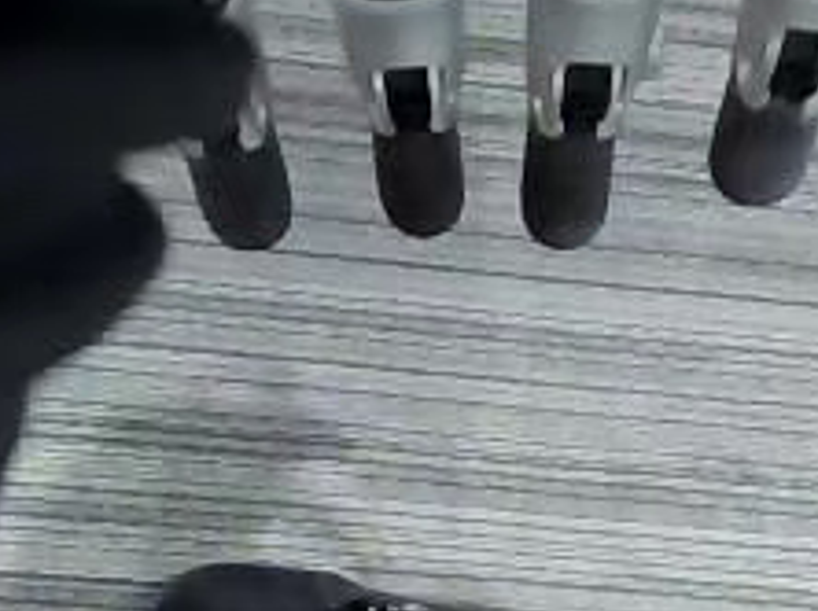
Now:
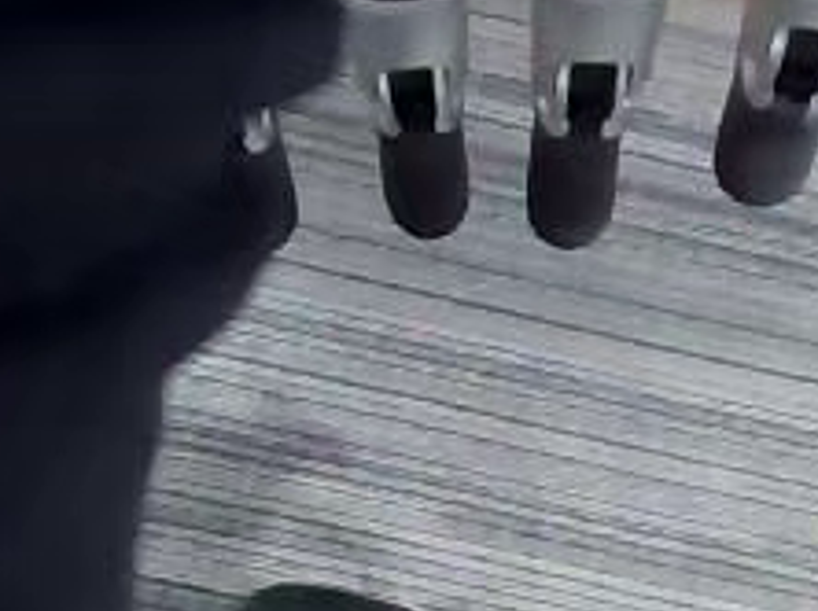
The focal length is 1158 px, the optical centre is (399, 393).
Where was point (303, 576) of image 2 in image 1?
[223, 554]
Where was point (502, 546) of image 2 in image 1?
[421, 499]
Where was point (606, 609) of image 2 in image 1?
[531, 547]
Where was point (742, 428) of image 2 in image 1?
[647, 351]
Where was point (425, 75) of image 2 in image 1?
on the gripper
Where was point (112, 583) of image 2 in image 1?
on the gripper
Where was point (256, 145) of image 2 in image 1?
on the gripper
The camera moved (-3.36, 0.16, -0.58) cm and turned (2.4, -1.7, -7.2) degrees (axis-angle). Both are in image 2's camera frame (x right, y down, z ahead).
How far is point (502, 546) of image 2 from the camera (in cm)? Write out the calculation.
In image 1: (421, 499)
Lens distortion: small
With the camera's turn undone = (421, 499) rotated by (-2.4, 1.7, 7.2) degrees = (439, 552)
Shift in x = 439 - 502 = -63 px
Pixels from centre = 439 - 399 = 40 px
Depth = (focal length * move right - pixels from centre * move ahead) / shift = (1158 * (-3.36) - 40 * (-0.58)) / (-63) = (-3890.88 - (-23.2)) / (-63) = -3867.68 / (-63) = 61.4 cm
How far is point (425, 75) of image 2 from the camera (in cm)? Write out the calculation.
In image 1: it moves with the camera, so can't triangulate
Depth by eye ≈ 17.3 cm
